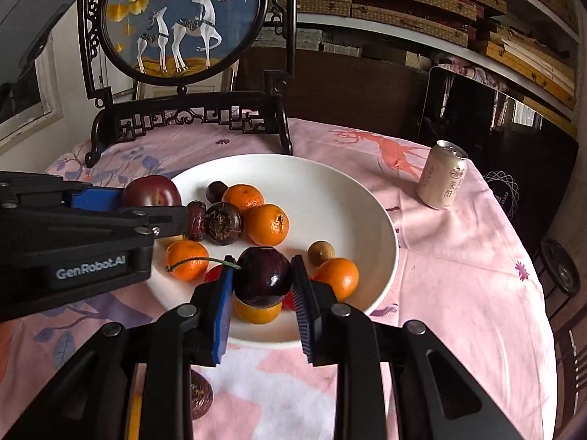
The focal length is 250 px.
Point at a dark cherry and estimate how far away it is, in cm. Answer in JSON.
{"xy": [262, 276], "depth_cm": 11.0}
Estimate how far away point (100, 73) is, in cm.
104.1
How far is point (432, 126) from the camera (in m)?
0.812
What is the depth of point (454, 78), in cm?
67.5
